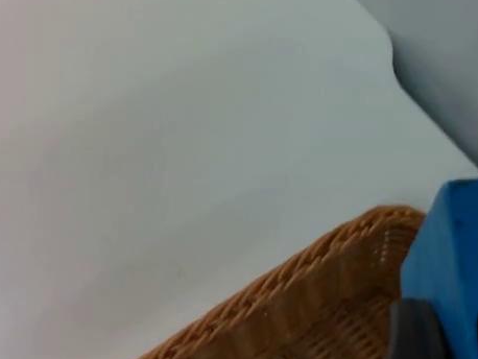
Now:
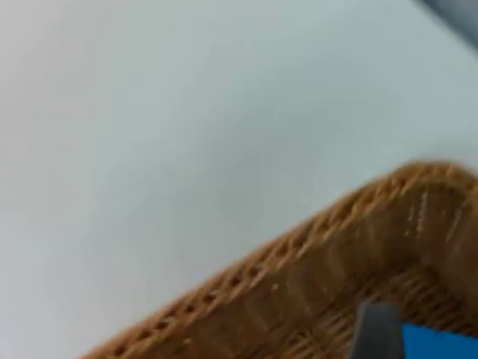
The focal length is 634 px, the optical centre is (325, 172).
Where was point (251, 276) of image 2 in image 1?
[246, 306]
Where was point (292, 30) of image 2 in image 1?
[298, 97]
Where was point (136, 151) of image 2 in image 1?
[150, 183]
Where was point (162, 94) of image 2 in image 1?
[179, 136]
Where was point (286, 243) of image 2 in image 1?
[275, 277]
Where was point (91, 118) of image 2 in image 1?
[113, 149]
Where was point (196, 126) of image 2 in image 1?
[206, 168]
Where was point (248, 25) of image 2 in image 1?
[261, 87]
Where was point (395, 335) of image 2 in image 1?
on the gripper
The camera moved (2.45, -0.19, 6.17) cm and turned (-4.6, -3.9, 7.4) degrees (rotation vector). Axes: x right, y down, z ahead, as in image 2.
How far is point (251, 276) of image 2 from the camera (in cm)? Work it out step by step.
In image 1: (246, 306)
Lens distortion: small
Corrected for the turn = (246, 306) rotated by (4.6, 3.9, -7.4) degrees = (305, 259)
Parallax in x = 305 - 251 = 54 px
Pixels from centre = 305 - 325 = -20 px
Depth = (focal length × move right - pixels from centre × move ahead) / parallax = (634 × 2.45 - (-20) × 6.17) / 54 = (1553.3 - (-123.4)) / 54 = 1676.7 / 54 = 31.1 cm
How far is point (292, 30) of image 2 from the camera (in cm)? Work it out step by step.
In image 1: (298, 97)
Lens distortion: small
Corrected for the turn = (298, 97) rotated by (4.6, 3.9, -7.4) degrees = (328, 46)
Parallax in x = 328 - 292 = 36 px
Pixels from centre = 328 - 325 = 3 px
Depth = (focal length × move right - pixels from centre × move ahead) / parallax = (634 × 2.45 - 3 × 6.17) / 36 = (1553.3 - 18.51) / 36 = 1534.79 / 36 = 42.6 cm
